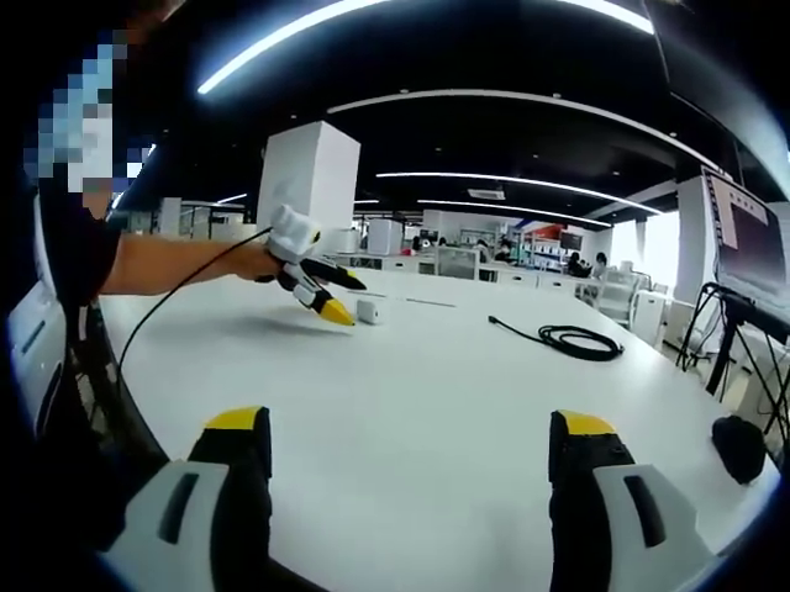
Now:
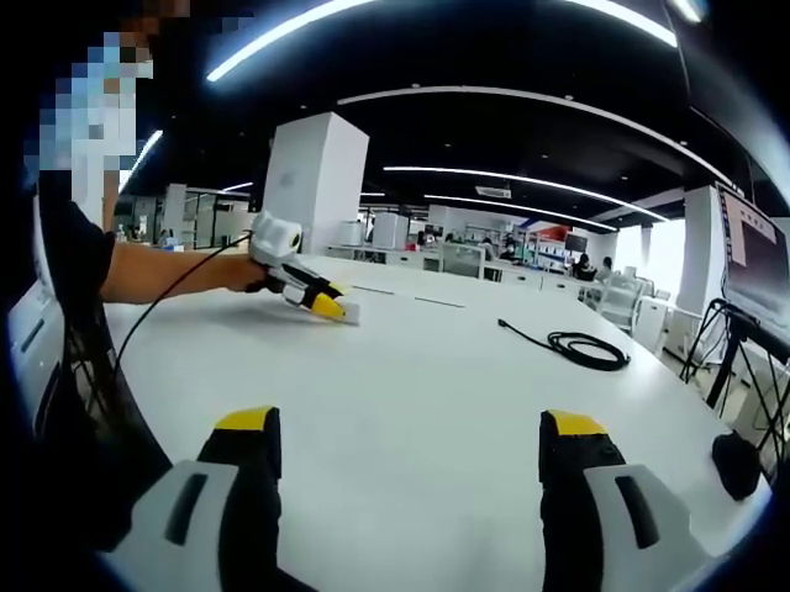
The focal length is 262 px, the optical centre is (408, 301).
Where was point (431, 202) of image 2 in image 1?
[425, 207]
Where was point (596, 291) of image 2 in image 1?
[593, 288]
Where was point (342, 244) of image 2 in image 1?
[338, 252]
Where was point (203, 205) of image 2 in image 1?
[198, 218]
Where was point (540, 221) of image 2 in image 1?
[534, 221]
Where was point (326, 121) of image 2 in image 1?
[317, 130]
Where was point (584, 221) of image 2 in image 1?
[578, 219]
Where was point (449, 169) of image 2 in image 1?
[442, 173]
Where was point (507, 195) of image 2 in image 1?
[501, 196]
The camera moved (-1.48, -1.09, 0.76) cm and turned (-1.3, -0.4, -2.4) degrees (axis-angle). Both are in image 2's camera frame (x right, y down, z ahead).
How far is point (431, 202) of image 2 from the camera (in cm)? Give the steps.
In image 1: (425, 207)
Lens distortion: small
With the camera's turn undone = (425, 207) rotated by (1.3, 0.4, 2.4) degrees = (431, 201)
Disparity in y = 201 - 202 = -1 px, too small to triangulate
Estimated depth: about 547.9 cm
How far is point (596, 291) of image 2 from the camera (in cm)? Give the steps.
In image 1: (593, 288)
Lens distortion: too large to triangulate
Estimated depth: about 229.0 cm
